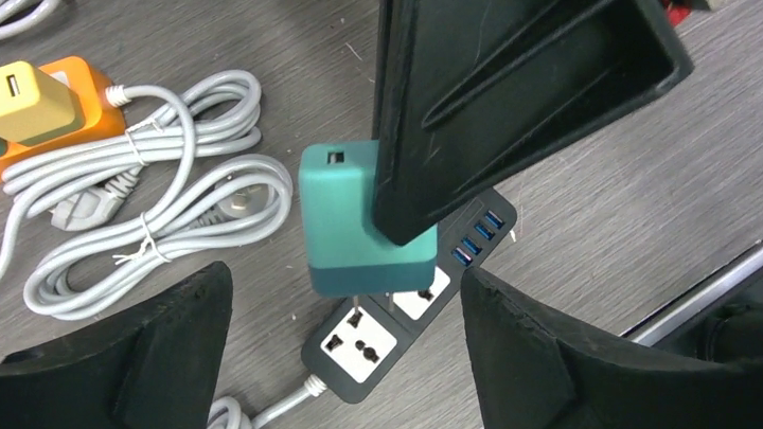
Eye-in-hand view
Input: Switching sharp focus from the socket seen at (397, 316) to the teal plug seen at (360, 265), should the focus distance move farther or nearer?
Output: nearer
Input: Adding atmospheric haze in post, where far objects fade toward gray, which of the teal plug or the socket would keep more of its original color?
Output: the teal plug
